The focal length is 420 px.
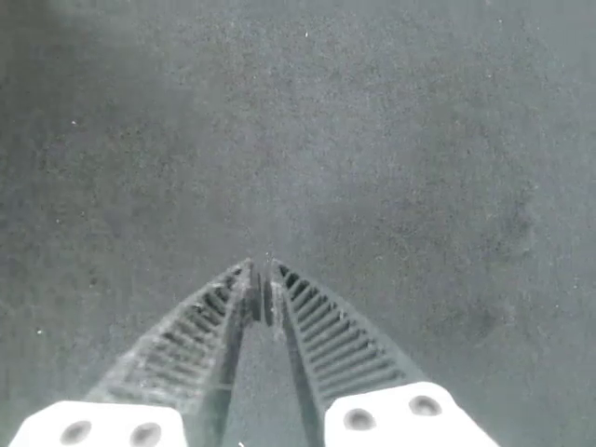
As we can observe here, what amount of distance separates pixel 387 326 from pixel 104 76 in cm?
16.9

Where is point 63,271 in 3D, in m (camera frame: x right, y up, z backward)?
(-0.094, -0.022, -0.174)

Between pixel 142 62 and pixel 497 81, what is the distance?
0.178 metres

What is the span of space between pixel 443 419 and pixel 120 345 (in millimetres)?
140

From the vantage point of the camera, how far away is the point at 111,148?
0.601ft

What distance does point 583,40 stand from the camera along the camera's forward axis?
0.235 meters

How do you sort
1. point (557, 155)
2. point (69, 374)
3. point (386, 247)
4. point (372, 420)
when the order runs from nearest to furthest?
point (372, 420)
point (69, 374)
point (386, 247)
point (557, 155)

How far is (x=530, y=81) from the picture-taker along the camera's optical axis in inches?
8.88

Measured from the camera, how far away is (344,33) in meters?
0.210

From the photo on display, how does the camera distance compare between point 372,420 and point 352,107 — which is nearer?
point 372,420

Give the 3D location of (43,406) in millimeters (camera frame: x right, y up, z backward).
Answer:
(-98, -74, -165)

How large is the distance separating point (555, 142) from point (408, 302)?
118 millimetres

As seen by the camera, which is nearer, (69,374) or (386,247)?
(69,374)

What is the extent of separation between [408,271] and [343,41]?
0.117 m

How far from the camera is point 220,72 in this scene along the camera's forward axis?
19.6 centimetres

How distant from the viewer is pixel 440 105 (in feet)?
0.703

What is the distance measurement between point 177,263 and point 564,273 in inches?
7.48

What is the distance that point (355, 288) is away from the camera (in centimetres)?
19.4

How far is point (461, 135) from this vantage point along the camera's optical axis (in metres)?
0.214

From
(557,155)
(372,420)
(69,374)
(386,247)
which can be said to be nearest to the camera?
(372,420)

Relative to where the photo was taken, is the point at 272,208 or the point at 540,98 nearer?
the point at 272,208

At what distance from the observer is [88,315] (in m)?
0.173

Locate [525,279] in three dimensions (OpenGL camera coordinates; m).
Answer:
(0.115, -0.031, -0.210)
